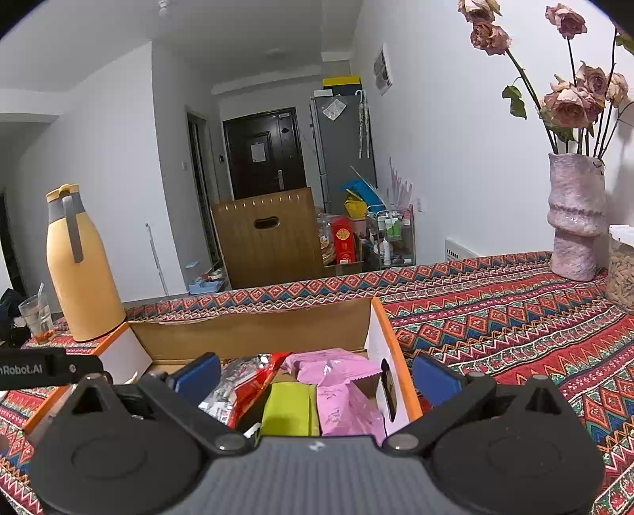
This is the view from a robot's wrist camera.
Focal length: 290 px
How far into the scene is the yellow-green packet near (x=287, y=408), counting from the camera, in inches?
7.3
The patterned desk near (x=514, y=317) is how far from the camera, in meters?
0.346
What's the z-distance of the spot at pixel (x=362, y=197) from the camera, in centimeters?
250.4
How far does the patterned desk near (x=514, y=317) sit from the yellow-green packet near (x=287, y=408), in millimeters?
340
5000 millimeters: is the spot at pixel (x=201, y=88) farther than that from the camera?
No
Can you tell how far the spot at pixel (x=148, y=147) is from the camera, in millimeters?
2176
